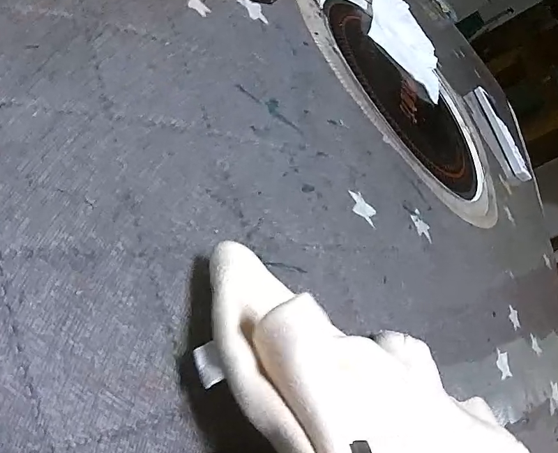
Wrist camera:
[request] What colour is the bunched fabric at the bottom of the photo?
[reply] The bunched fabric is cream.
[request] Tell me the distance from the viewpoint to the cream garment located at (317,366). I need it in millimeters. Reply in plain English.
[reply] Roughly 147 mm.
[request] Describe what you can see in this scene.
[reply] A bunched piece of soft, pale fabric lies at the bottom of a grey surface with a scattered star pattern. Near the top right is a dark round object with a pale rim and a white piece of material lying partly over it. A small white object sits beside it, near the right edge.
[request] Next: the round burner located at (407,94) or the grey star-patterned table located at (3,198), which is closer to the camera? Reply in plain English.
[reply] I'd say the grey star-patterned table.
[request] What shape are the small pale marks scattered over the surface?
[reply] Five-pointed stars
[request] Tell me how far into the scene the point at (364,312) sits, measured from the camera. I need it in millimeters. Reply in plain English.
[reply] It's roughly 242 mm from the lens.
